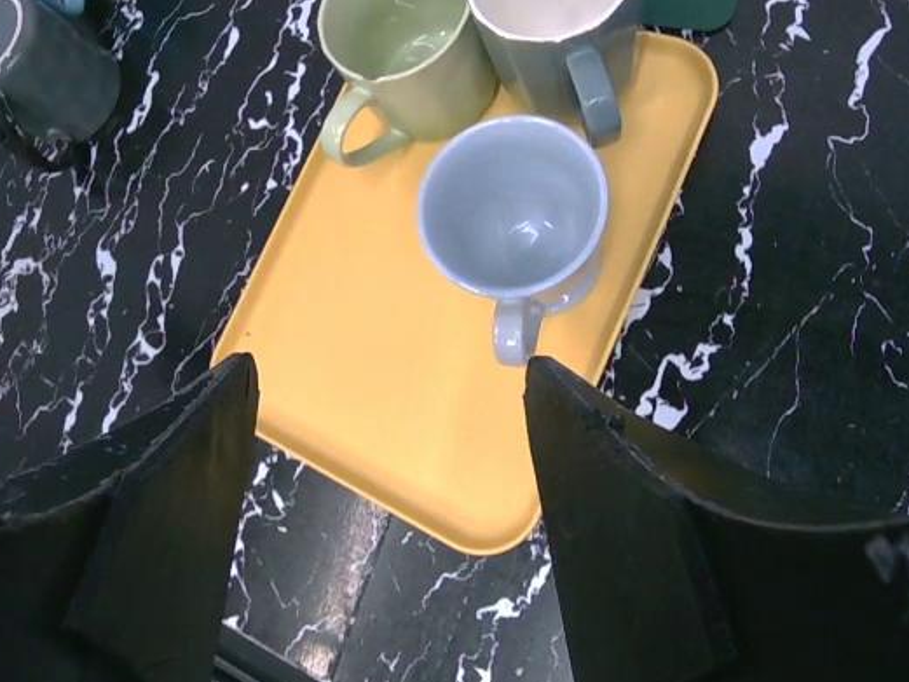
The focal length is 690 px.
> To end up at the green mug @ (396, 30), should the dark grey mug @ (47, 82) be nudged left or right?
Right
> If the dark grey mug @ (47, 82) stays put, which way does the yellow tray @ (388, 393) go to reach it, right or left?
Left
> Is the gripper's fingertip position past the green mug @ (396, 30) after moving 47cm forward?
Yes
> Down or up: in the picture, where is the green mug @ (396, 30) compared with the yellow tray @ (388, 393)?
Up
